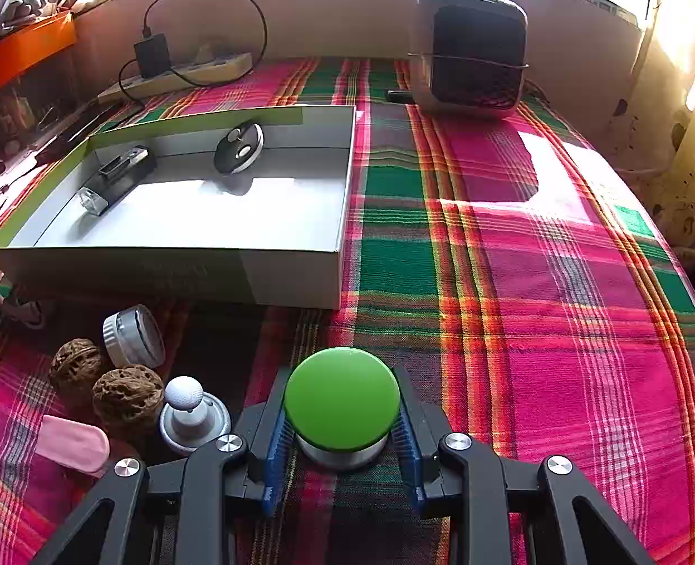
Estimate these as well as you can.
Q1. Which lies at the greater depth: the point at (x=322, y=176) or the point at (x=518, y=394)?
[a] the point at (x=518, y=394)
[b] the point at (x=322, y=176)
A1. b

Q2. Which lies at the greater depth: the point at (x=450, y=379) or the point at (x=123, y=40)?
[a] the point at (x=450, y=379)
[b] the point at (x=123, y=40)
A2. b

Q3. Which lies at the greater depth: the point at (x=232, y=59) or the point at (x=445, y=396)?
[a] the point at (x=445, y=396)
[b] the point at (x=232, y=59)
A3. b

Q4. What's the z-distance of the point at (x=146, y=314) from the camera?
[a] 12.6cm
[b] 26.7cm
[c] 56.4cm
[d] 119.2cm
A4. a

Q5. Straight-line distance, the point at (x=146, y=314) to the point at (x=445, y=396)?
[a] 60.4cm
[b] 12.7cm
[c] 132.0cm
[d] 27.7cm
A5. b

